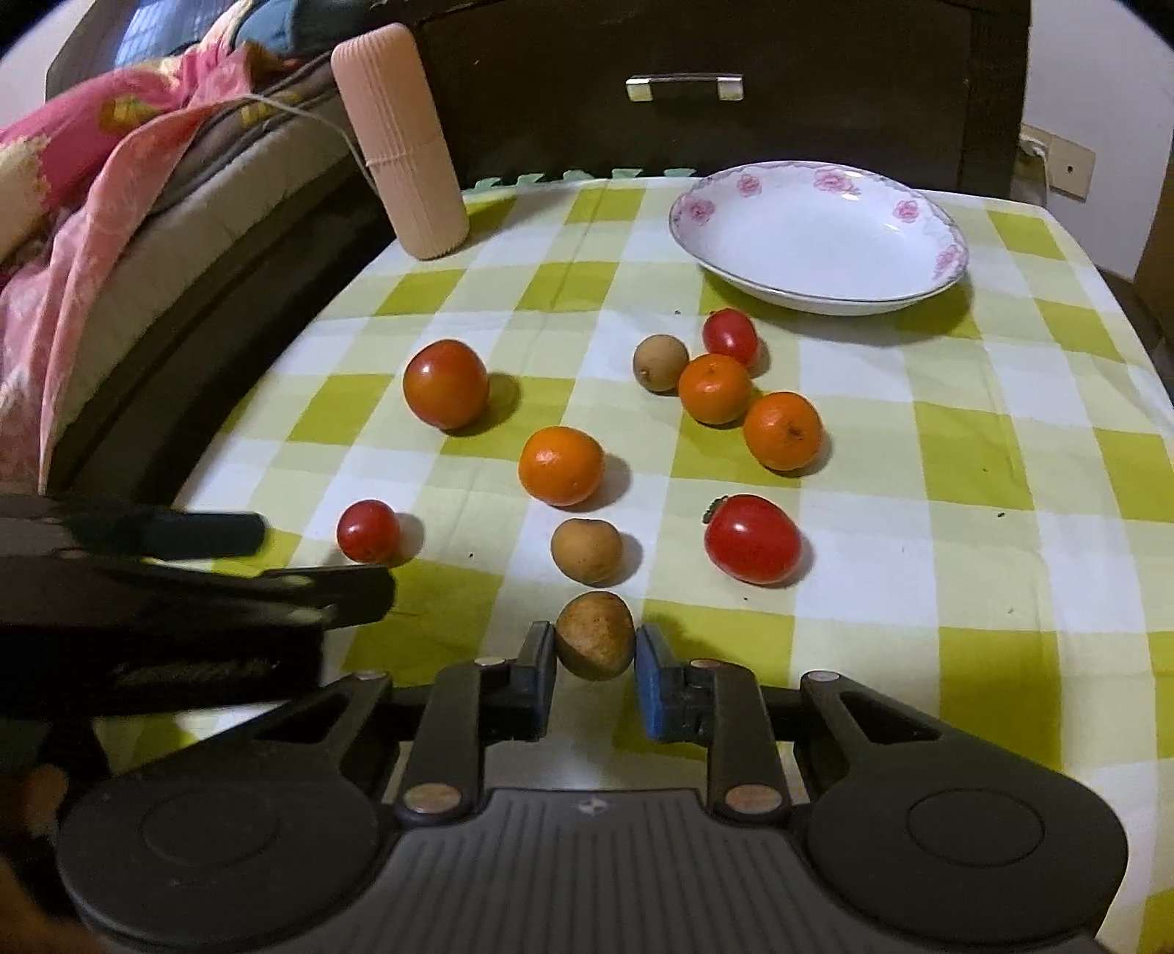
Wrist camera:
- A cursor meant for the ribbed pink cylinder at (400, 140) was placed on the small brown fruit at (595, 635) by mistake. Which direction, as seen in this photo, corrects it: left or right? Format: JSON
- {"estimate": "left"}
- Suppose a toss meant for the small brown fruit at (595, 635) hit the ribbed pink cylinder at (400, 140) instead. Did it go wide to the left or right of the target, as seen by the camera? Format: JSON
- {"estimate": "left"}
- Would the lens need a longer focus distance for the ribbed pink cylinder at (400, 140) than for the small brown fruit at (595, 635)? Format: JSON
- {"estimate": "yes"}
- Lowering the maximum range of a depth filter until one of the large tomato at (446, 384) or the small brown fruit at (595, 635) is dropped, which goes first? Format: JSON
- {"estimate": "the large tomato"}
